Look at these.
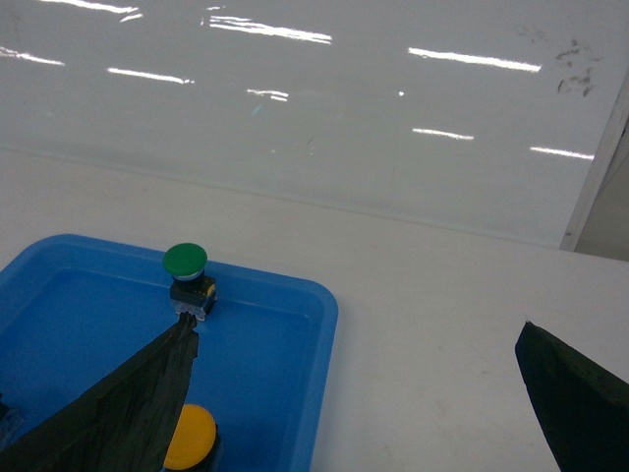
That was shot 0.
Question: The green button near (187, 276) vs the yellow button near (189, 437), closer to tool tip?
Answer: The yellow button sits closer.

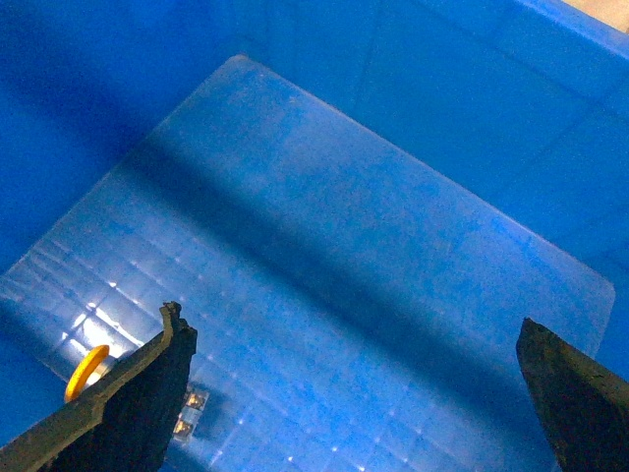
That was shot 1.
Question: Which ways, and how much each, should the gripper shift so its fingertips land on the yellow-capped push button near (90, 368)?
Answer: Looks like 14 cm to the left, 11 cm down and 8 cm forward.

